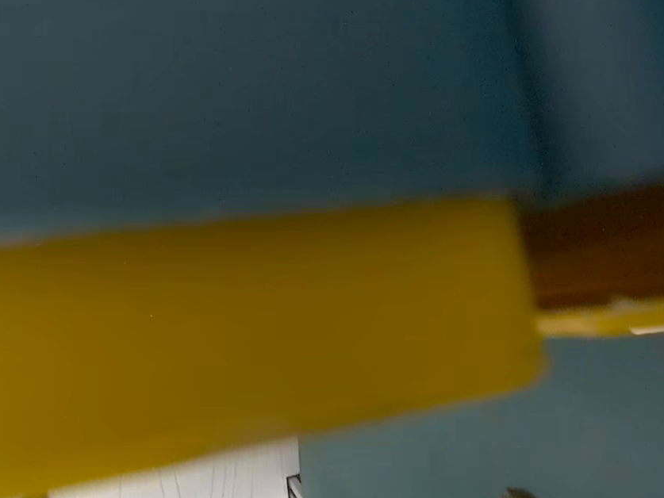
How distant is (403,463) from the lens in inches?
15.55

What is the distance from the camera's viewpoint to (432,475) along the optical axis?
1.191 ft

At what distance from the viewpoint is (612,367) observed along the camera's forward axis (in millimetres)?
232

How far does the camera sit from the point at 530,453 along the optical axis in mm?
280

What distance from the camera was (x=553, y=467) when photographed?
26.7 cm
